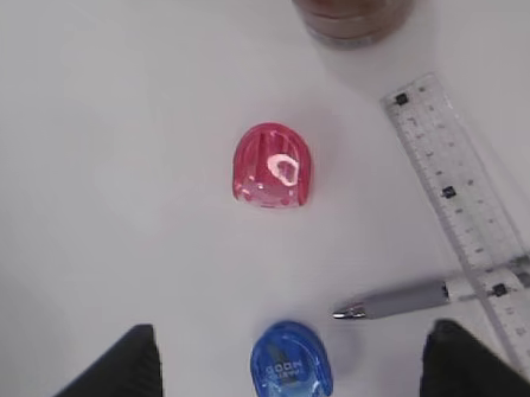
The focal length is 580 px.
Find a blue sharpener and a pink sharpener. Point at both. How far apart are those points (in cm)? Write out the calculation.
Blue sharpener: pixel (289, 366), depth: about 28.0 cm
Pink sharpener: pixel (273, 167), depth: about 27.8 cm
Gap in the image plane: about 9.6 cm
Depth gap = 28.0 - 27.8 = 0.2 cm
Straight-line distance = sqrt(gap in the image plane^2 + depth gap^2) = sqrt(9.6^2 + 0.2^2) = 9.6 cm
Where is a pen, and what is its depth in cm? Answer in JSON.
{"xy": [410, 298], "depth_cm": 27.8}
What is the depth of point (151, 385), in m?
0.109
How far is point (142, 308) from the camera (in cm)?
31.4
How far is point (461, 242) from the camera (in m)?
0.279
